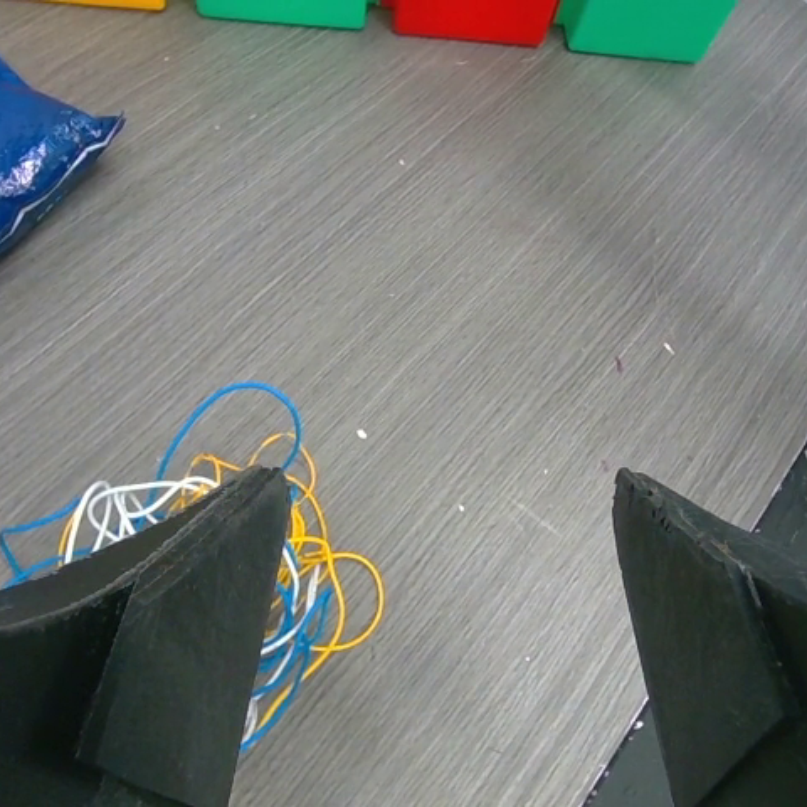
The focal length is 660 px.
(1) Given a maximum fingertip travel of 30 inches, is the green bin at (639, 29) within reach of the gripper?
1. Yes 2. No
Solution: 1
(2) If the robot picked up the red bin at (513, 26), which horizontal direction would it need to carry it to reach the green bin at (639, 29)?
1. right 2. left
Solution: 1
